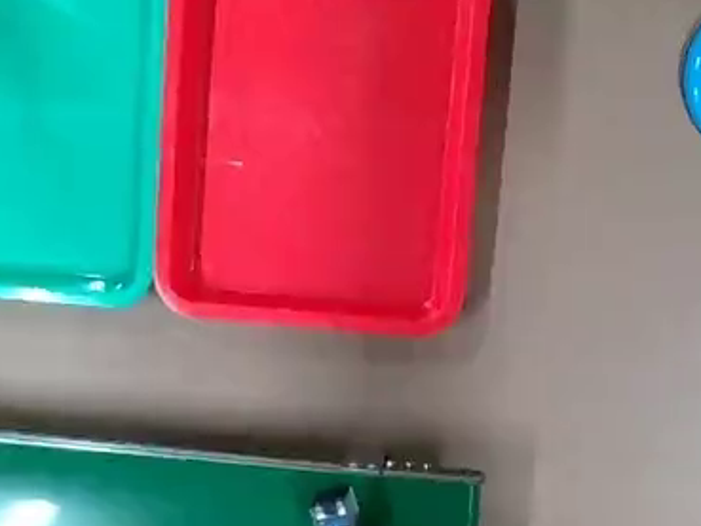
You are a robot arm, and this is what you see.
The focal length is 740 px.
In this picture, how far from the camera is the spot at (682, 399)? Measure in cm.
61.2 cm.
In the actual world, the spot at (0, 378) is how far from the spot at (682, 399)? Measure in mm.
613 mm.
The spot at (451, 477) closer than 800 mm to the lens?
Yep.
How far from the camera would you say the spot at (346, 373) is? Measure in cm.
64.4 cm.
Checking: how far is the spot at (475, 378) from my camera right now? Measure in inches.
24.9 in.
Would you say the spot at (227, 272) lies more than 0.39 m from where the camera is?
Yep.
